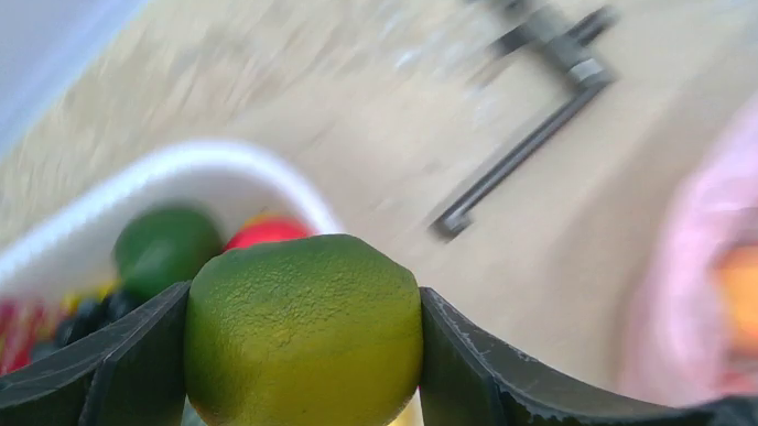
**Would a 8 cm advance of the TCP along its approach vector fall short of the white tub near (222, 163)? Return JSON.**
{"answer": true}

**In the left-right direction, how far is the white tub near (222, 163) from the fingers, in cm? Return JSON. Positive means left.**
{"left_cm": 6}

